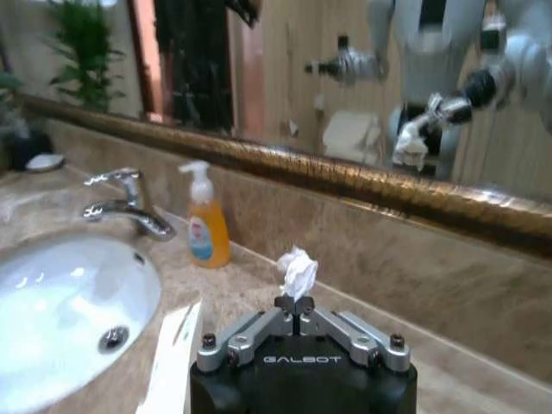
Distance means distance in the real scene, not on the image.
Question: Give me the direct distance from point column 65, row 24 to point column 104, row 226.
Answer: Estimated: 0.779 meters.

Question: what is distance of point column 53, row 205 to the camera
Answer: Point column 53, row 205 sits about 0.797 meters away.

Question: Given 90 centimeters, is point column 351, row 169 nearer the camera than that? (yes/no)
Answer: yes

